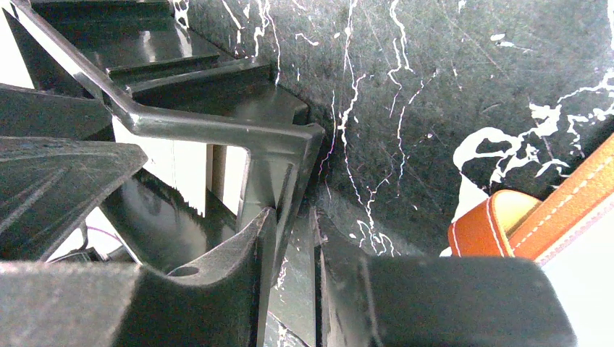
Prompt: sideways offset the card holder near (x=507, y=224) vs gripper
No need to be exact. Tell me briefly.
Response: Something like 76 mm to the right.

